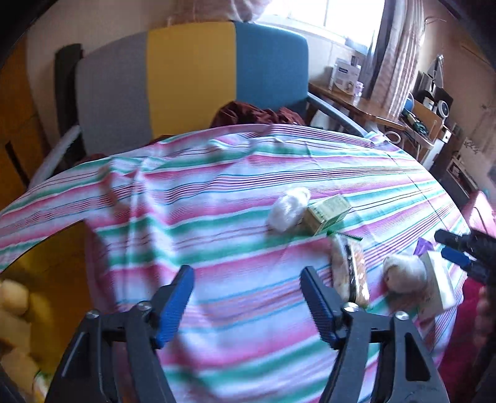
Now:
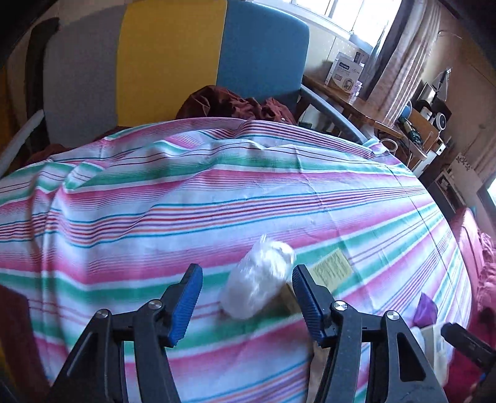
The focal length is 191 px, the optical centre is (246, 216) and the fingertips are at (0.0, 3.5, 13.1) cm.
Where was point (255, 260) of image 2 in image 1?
[287, 194]
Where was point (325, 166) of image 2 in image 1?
[330, 152]
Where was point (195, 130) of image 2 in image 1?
[232, 133]
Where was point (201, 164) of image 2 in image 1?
[244, 152]
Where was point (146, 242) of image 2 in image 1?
[216, 195]
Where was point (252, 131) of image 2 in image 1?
[273, 132]
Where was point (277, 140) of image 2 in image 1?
[291, 137]
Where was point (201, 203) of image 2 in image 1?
[248, 175]
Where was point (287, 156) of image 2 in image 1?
[300, 147]
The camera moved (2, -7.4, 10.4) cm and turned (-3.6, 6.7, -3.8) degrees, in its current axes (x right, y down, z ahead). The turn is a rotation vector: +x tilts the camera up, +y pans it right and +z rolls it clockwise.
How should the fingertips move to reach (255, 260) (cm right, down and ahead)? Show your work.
In image 1: (287, 194)
Lens distortion: small
Without the rotation = (287, 194) rotated by (3.6, -6.7, 3.8) degrees = (266, 184)
Parallax in y = 184 - 260 = -76 px
Pixels from centre = 184 - 216 = -32 px
Depth = (focal length × move down - pixels from centre × move ahead) / parallax = (191 × (-7.4) - (-32) × 10.4) / (-76) = (-1413.4 - (-332.8)) / (-76) = -1080.6 / (-76) = 14.2 cm
Right of the camera = (x - centre x) × depth / focal length = (255 - 246) × 14.2 / 191 = 0.7 cm
Down from the camera = (y - centre y) × depth / focal length = (260 - 216) × 14.2 / 191 = 3.3 cm
From the fingertips = (right, down, depth) - fingertips = (0.7, 3.3, 14.2) - (0.0, 3.5, 13.1) = (0.7, -0.2, 1.1) cm
Between the fingers? maybe
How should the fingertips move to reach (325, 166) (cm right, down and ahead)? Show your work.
In image 1: (330, 152)
Lens distortion: too large to triangulate
Depth by eye ≈ 30.4 cm
Right of the camera ≈ 13.8 cm
Down from the camera ≈ -8.8 cm
From the fingertips = (right, down, depth) - fingertips = (13.8, -8.8, 30.4) - (0.0, 3.5, 13.1) = (13.8, -12.3, 17.3) cm
Between the fingers? no
